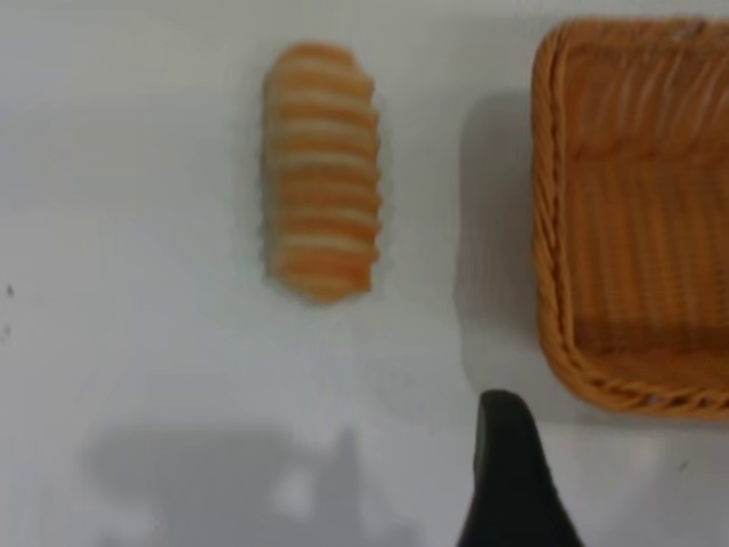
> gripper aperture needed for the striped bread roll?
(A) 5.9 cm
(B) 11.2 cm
(A)
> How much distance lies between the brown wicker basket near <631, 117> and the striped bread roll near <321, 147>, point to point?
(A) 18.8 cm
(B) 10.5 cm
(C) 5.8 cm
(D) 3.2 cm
(A)
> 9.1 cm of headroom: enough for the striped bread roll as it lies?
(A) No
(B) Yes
(B)
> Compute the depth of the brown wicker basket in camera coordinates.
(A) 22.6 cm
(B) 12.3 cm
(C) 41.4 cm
(C)
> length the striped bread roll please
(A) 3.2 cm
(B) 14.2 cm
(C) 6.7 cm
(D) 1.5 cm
(B)
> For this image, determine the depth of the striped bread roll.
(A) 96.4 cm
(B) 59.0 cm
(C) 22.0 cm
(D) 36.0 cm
(D)
